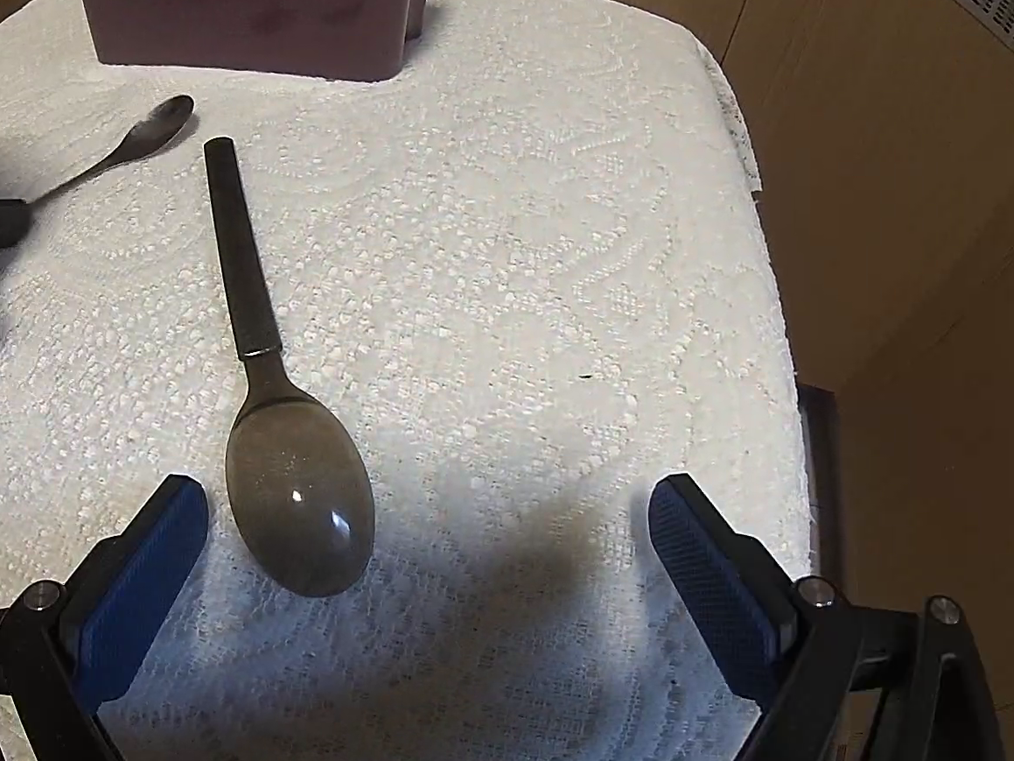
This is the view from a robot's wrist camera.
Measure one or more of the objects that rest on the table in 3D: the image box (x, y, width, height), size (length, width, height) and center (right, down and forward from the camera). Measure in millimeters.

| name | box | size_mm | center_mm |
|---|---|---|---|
| large dark spoon | [205, 137, 169, 460] | [155, 28, 19] | [-64, -21, 129] |

